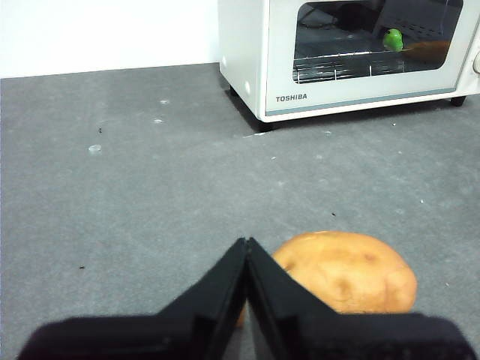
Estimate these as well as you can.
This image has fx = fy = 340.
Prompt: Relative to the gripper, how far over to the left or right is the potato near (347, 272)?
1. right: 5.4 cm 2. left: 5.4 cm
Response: 1

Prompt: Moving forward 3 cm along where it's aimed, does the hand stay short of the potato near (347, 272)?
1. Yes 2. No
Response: 1

